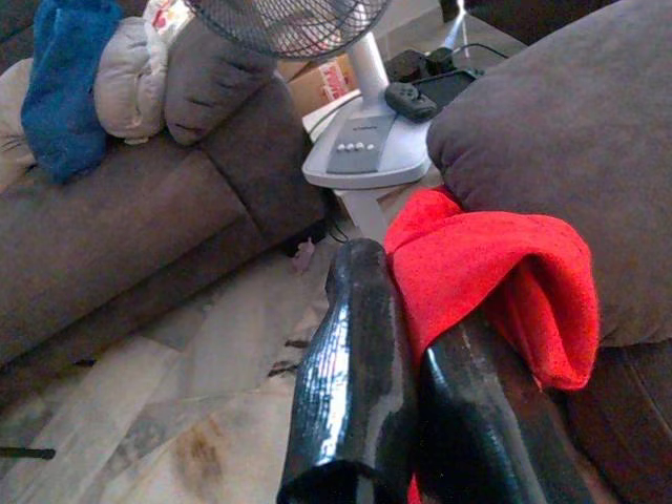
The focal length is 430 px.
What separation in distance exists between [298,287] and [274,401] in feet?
1.01

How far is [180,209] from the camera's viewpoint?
0.94 metres

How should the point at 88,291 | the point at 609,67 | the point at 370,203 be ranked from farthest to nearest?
the point at 88,291 → the point at 370,203 → the point at 609,67

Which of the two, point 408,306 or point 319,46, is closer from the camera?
point 408,306

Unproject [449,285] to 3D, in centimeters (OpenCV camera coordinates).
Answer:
(1.8, 0.6, 6.4)

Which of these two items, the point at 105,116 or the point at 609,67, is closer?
the point at 609,67

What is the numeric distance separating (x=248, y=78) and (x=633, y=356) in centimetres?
77.8

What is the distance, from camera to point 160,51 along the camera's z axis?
94.0cm

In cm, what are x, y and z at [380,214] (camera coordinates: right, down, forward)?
(9.3, -5.9, 80.5)

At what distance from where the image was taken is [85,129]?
923 mm

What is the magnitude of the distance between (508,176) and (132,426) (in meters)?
1.05

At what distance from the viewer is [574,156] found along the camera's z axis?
308 mm

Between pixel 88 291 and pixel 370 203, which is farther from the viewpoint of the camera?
pixel 88 291

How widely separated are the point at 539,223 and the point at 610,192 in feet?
0.91

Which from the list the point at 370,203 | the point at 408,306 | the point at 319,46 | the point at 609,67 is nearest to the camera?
the point at 408,306

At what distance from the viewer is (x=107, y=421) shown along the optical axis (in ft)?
3.47

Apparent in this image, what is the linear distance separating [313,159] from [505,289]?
746 mm

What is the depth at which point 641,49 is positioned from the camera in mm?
328

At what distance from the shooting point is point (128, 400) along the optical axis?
42.47 inches

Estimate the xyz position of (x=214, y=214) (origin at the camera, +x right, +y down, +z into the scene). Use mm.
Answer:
(-276, -73, 989)

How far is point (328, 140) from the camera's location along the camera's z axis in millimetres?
798

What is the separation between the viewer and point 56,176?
94.0 centimetres

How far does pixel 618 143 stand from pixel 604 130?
1.4 cm
